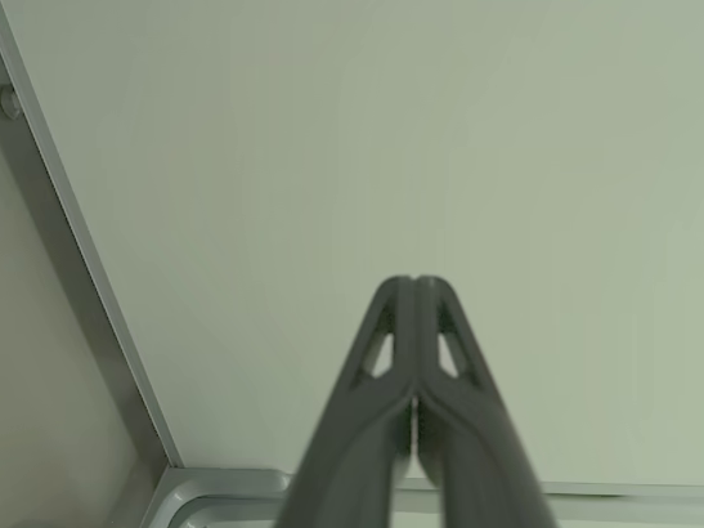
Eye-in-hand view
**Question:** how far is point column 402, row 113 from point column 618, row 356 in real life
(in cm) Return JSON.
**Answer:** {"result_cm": 36.5}

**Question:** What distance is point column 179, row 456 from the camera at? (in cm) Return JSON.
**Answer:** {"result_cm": 90.4}

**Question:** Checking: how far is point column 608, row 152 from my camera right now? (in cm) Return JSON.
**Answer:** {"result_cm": 56.3}

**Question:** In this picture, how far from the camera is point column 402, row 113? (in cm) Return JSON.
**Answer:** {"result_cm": 58.3}

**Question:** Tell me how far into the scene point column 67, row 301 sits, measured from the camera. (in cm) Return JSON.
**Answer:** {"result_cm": 81.1}

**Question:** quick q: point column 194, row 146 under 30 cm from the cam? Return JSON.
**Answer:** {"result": false}

